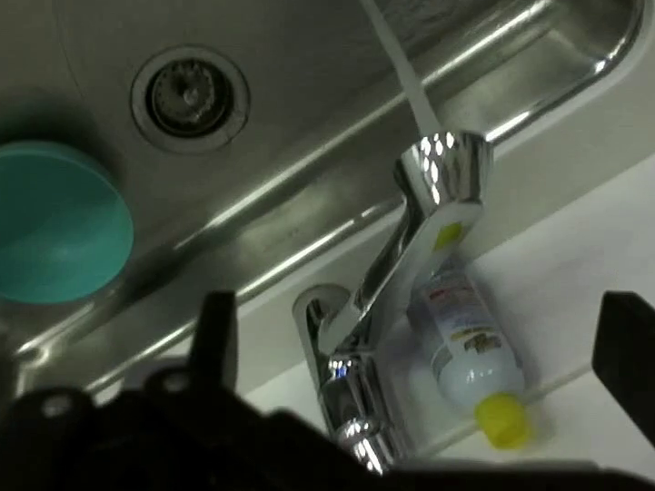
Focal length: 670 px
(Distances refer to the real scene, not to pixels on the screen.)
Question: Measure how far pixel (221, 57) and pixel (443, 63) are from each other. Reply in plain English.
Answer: The 3D distance between pixel (221, 57) and pixel (443, 63) comes to 21.7 cm.

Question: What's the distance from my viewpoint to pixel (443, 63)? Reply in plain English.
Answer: The camera sees pixel (443, 63) at a depth of 66.1 cm.

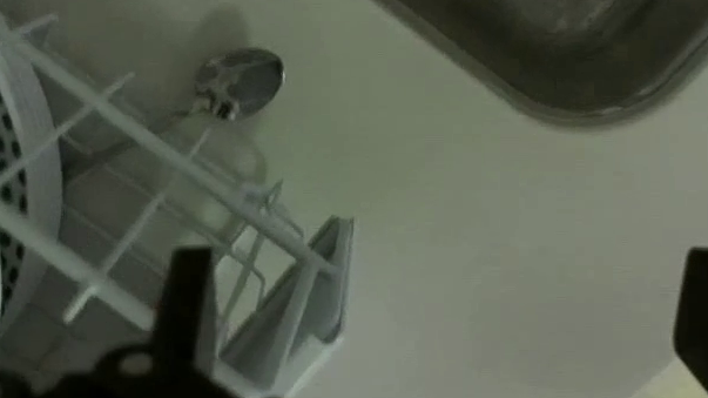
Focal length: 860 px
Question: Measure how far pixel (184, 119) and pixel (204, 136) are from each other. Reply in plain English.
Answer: The 3D distance between pixel (184, 119) and pixel (204, 136) comes to 1.3 cm.

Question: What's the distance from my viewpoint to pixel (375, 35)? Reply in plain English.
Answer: The camera sees pixel (375, 35) at a depth of 40.6 cm.

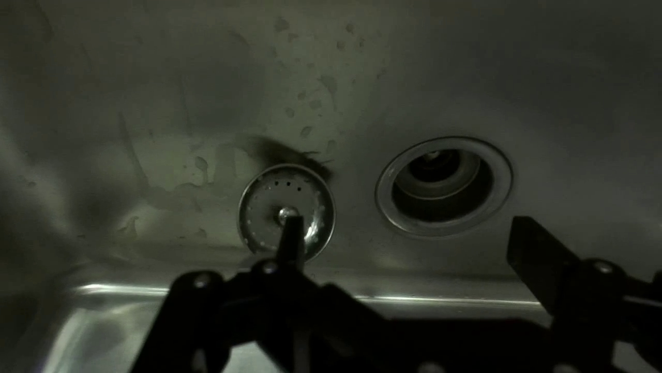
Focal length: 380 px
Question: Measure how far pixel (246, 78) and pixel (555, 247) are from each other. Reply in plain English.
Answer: The 3D distance between pixel (246, 78) and pixel (555, 247) comes to 21.4 cm.

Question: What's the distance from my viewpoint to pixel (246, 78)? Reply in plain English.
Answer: The camera sees pixel (246, 78) at a depth of 26.4 cm.

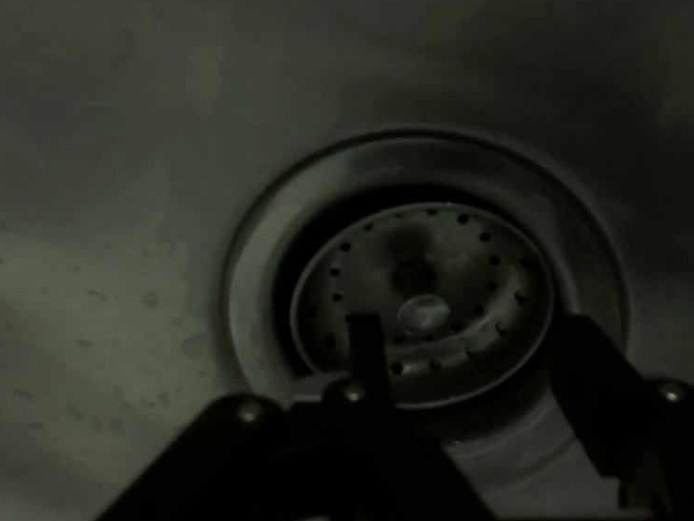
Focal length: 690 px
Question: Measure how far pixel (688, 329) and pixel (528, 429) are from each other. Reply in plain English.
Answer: The 3D distance between pixel (688, 329) and pixel (528, 429) comes to 5.5 cm.

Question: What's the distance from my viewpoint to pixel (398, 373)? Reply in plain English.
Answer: The camera sees pixel (398, 373) at a depth of 22.1 cm.

